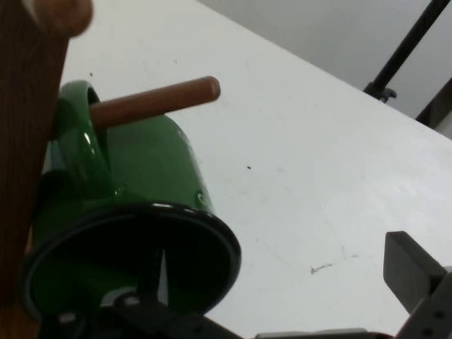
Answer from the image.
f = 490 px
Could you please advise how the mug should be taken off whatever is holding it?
Slide its handle gently off the peg.

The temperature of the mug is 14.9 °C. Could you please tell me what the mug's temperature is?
The mug's temperature is 14.9 °C.

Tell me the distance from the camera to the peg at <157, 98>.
175 mm

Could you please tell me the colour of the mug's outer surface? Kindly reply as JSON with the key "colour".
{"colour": "green"}

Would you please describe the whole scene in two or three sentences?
A green mug with a dark rim hangs by its handle from a wooden peg on an upright wooden stand at the left. Behind it is a white surface with a few small dark marks, and dark gripper parts show along the bottom and right edges. Some thin black pole-like items are visible in the upper right corner.

